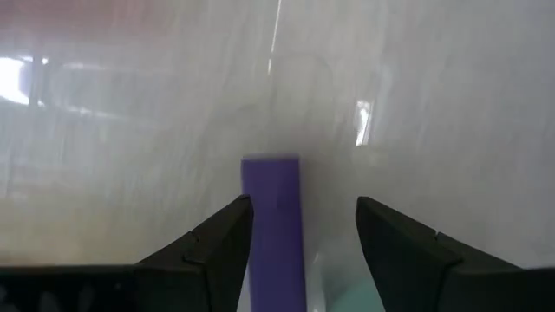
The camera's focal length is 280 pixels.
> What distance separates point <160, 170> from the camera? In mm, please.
That's 136 mm.
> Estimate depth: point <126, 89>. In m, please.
Depth: 0.136 m.
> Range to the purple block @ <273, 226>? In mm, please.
The camera is 115 mm from the purple block @ <273, 226>.
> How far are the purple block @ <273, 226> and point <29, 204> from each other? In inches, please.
About 5.1 in, straight-line.
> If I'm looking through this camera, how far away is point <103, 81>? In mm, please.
Looks like 136 mm.
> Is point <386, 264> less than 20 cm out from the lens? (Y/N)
Y.
